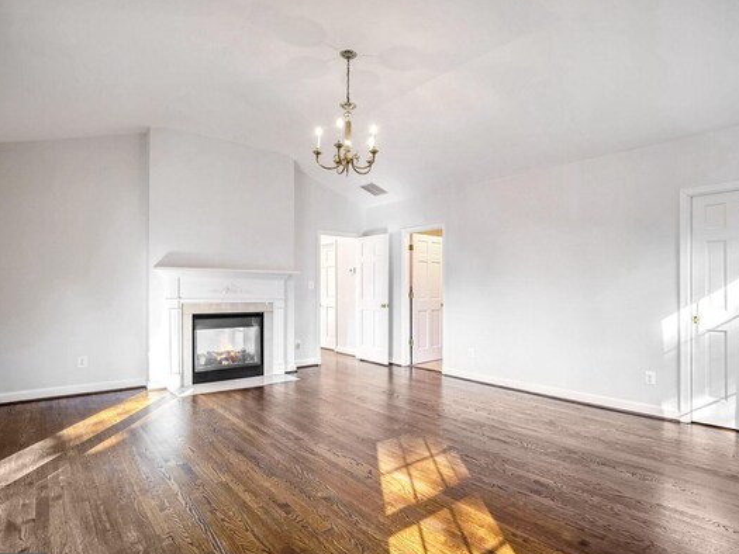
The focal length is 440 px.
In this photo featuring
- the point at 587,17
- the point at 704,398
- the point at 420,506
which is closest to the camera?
the point at 420,506

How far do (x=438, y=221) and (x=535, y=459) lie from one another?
3.99 meters

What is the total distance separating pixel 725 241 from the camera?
384 cm

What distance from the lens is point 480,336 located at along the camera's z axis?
5.89 m

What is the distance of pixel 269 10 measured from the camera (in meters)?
3.27

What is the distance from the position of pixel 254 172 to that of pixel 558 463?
520 centimetres

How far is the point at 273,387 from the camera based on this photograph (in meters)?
5.70

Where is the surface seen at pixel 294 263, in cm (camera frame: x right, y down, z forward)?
(-115, -20, 703)

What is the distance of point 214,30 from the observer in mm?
3524

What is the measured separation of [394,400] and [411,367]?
2.06 metres

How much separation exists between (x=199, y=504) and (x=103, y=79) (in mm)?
3633

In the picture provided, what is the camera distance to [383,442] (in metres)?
3.60

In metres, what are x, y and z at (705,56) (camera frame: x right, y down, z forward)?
(2.45, -1.60, 3.10)

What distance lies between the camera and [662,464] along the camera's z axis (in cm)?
304

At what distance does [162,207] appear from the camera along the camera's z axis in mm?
5664

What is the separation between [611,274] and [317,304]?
433 cm

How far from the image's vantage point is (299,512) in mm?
2492

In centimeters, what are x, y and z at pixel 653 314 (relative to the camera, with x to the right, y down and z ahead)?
(282, 37, 421)

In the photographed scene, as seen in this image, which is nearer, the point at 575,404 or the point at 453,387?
the point at 575,404

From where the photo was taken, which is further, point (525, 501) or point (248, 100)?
point (248, 100)

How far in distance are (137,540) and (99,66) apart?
3.59 metres

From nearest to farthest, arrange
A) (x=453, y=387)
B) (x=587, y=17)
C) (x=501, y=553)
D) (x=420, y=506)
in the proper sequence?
(x=501, y=553) < (x=420, y=506) < (x=587, y=17) < (x=453, y=387)

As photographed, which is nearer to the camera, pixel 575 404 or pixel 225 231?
pixel 575 404
